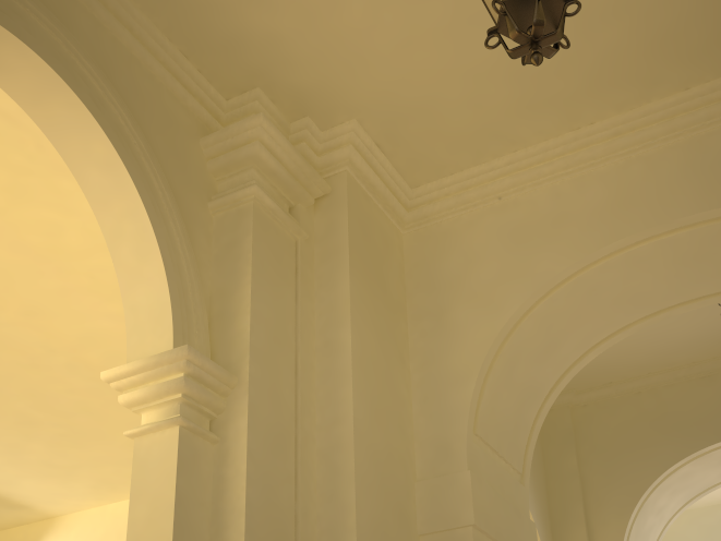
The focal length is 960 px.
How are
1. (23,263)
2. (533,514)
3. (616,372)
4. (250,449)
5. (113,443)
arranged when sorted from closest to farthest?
(250,449)
(23,263)
(533,514)
(616,372)
(113,443)

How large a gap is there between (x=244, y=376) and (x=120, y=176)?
1.47 meters

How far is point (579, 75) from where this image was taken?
736cm

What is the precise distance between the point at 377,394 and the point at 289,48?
8.33 ft

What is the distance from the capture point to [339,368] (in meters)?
6.81

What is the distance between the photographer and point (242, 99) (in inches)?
292

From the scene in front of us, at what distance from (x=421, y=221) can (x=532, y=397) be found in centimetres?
180

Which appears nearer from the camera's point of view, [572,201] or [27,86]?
[27,86]

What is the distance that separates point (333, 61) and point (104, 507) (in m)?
10.1

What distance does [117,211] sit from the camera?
20.5ft

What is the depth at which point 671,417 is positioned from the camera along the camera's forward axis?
11.1 meters

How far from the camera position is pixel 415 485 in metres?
7.14

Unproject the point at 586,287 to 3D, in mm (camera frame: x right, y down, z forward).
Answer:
(1823, 139, 7752)

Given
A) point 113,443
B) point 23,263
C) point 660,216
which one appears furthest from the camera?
point 113,443

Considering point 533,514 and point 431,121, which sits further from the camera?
point 533,514

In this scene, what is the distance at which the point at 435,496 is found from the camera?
700 cm

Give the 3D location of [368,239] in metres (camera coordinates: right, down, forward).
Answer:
(0.06, -0.24, 7.73)

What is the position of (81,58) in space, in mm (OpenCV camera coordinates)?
(-1697, -1270, 6099)

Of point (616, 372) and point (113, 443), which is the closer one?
point (616, 372)

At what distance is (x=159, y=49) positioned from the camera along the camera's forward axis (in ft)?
22.8

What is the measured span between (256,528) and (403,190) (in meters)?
3.58

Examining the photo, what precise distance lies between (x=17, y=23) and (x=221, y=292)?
205 cm

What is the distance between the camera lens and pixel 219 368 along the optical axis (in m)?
6.03
